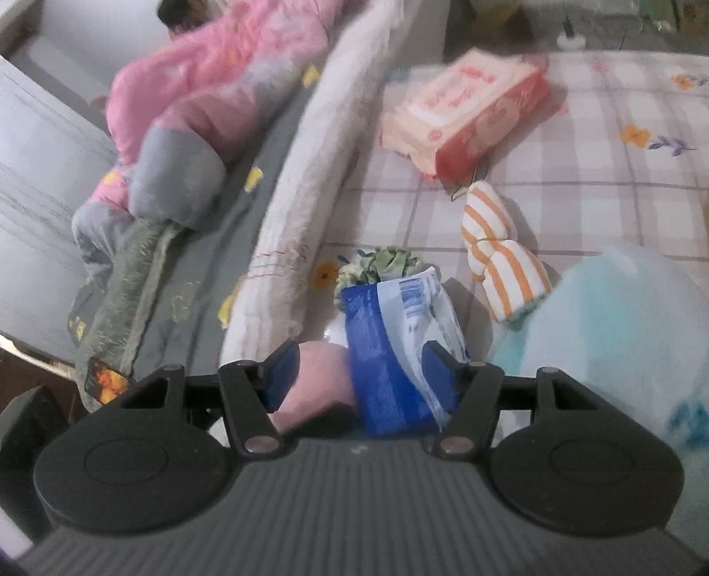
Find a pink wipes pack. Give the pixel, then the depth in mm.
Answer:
(465, 111), 296 mm

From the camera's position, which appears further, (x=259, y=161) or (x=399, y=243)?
(x=259, y=161)

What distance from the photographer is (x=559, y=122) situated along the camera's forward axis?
288 millimetres

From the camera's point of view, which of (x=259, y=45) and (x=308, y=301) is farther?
(x=259, y=45)

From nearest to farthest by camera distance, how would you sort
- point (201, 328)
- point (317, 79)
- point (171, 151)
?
point (201, 328) → point (171, 151) → point (317, 79)

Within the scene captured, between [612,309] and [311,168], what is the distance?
1.102 feet

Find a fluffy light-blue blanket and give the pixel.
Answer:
[621, 319]

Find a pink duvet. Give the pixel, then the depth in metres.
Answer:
(213, 75), 0.771 metres

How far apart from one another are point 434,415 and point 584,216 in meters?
0.213

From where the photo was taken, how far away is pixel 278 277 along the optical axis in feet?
1.063

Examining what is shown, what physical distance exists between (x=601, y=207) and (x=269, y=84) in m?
0.579

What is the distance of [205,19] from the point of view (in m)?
1.142

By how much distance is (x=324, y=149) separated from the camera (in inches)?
15.12

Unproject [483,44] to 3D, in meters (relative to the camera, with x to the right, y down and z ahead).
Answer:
(0.454, -0.855, 0.948)

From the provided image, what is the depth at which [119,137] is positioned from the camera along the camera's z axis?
0.732 metres

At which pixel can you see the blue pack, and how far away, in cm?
[380, 355], 23.2 cm

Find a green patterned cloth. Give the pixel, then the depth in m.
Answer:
[380, 262], 0.295 m

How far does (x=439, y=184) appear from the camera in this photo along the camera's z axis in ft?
1.134

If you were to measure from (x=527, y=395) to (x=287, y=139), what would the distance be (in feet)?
1.704

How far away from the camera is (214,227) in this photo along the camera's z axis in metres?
0.533

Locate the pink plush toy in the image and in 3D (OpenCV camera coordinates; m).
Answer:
(318,386), at (-0.031, 0.083, 0.233)

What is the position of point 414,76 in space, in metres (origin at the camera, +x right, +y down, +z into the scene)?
(0.084, -0.310, 0.447)

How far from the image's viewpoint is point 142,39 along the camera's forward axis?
5.906 ft
